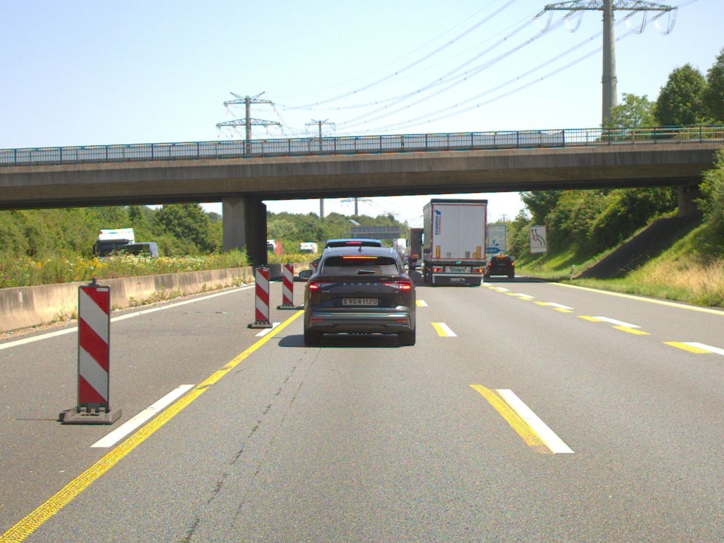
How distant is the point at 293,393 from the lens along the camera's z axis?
1794 centimetres

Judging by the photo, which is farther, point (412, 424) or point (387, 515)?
point (412, 424)

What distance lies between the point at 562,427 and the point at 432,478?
352cm

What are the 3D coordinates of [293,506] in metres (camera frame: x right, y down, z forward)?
(-0.41, 1.39, 10.06)

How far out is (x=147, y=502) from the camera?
33.3ft

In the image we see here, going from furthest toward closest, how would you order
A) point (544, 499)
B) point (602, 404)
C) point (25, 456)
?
1. point (602, 404)
2. point (25, 456)
3. point (544, 499)

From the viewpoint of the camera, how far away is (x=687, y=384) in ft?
64.3

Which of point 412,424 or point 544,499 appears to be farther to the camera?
point 412,424

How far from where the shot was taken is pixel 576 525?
30.5 feet

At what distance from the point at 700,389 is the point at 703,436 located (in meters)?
4.90

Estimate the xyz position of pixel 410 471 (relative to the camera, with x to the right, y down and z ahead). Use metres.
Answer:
(0.34, 1.39, 11.72)

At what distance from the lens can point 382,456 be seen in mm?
12468

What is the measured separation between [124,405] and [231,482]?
3.95 meters

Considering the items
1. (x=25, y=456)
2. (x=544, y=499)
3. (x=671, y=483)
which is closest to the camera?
(x=544, y=499)

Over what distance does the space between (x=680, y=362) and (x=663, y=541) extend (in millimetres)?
14992

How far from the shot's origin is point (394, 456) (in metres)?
12.4

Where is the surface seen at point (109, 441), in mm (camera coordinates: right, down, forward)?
(-1993, 1335, 13319)

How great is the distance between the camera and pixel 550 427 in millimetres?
14581

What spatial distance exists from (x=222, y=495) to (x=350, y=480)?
1025mm

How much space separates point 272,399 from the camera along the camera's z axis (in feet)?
56.3

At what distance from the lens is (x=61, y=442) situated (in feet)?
43.3

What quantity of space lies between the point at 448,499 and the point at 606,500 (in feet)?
3.15

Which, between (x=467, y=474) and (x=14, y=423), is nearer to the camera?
(x=467, y=474)
